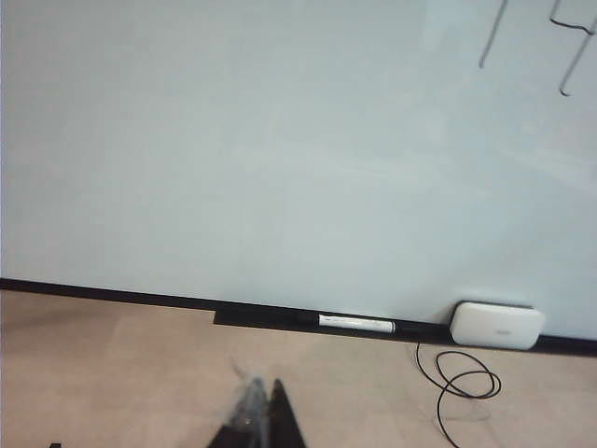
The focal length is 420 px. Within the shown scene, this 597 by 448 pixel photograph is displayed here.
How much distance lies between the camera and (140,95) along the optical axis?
45.2 centimetres

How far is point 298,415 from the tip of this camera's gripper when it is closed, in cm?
131.0

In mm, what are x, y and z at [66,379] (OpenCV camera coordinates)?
(-718, 461, 1272)

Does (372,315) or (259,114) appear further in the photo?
(372,315)

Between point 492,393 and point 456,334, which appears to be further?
point 492,393

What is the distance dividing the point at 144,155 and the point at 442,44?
0.349 meters

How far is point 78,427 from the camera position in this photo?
1129 mm

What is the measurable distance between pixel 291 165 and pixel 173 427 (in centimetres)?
99.3

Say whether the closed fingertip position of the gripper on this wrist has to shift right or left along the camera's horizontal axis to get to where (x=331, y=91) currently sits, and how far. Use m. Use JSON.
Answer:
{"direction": "right", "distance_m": 0.037}

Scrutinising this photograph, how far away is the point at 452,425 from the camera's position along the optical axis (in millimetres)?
1359

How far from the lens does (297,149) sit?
49.0cm

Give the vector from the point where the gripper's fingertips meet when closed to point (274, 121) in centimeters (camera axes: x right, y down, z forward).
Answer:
(-2.7, -15.4, 38.0)

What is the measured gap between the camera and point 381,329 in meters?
0.585

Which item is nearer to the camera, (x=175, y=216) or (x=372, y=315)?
(x=175, y=216)

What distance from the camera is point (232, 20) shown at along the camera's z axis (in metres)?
0.430

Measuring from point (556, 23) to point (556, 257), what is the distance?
0.300 meters

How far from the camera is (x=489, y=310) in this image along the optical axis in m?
0.582

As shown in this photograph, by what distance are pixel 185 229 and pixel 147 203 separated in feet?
0.170

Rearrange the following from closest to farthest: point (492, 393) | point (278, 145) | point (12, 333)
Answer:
1. point (278, 145)
2. point (12, 333)
3. point (492, 393)

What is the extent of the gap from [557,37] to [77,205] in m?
0.571

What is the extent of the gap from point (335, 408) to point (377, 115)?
111.1 cm

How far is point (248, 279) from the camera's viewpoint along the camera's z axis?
1.819 feet

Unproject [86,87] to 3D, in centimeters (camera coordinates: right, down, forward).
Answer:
(-23.0, -14.4, 44.4)

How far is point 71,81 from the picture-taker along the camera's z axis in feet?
1.444

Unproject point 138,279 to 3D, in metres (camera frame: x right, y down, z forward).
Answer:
(-0.213, 0.069, 0.539)

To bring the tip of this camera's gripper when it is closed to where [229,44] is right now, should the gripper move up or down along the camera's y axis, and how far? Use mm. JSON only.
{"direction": "up", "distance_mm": 225}

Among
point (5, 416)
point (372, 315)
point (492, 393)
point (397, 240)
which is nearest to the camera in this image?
point (397, 240)
